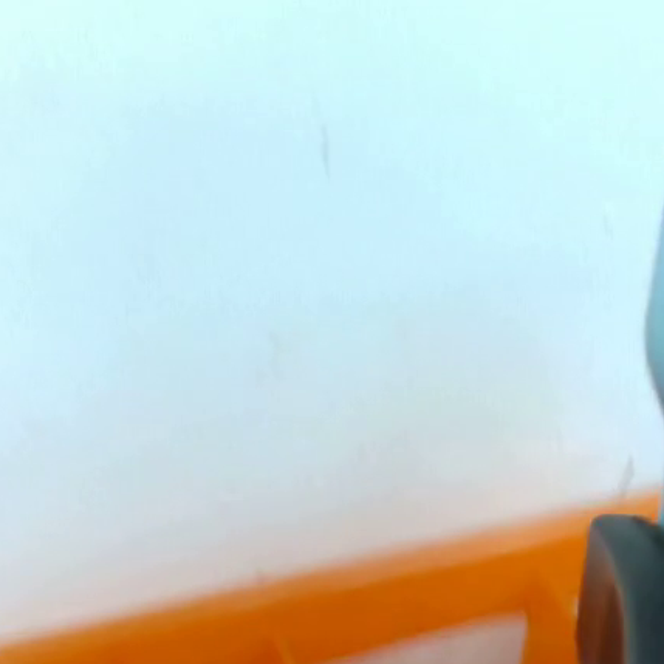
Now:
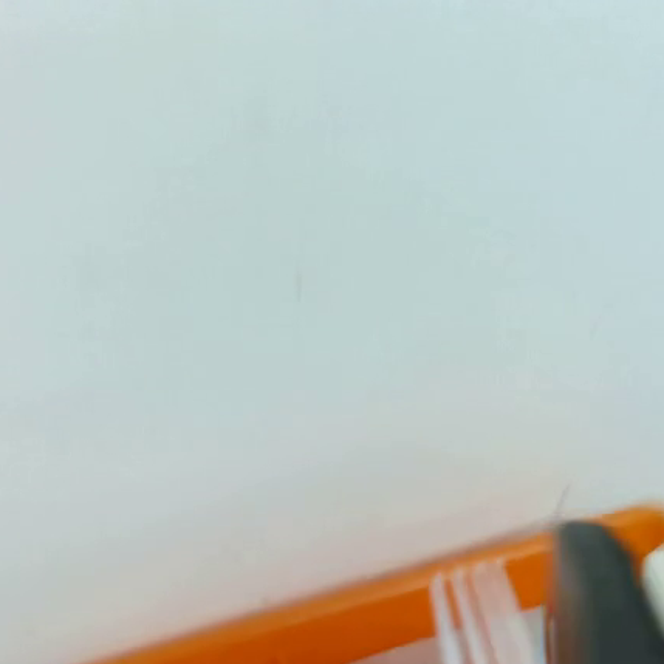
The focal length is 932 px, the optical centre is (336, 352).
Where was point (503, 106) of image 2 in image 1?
out of view
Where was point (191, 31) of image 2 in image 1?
out of view
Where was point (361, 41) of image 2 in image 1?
out of view
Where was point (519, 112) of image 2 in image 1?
out of view
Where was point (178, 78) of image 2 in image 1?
out of view
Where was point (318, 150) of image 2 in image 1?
out of view
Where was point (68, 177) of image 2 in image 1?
out of view
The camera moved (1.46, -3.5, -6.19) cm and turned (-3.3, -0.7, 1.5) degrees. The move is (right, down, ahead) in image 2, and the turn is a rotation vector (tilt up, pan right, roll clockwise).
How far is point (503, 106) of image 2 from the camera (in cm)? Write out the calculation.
Match in image 1: out of view, so can't triangulate
Depth by eye ≈ 23.8 cm
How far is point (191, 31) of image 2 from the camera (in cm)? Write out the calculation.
Match in image 1: out of view, so can't triangulate
Depth by eye ≈ 19.2 cm
